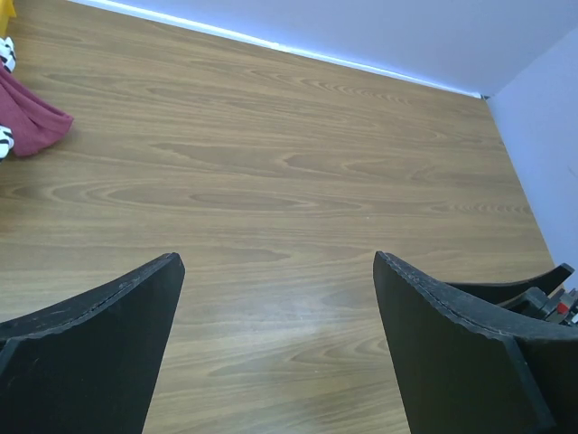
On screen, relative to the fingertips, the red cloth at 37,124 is higher.
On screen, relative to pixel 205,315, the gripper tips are higher.
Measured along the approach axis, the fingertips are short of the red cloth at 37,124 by 24.1 cm.
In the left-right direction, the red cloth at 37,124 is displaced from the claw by 26.9 cm to the left.
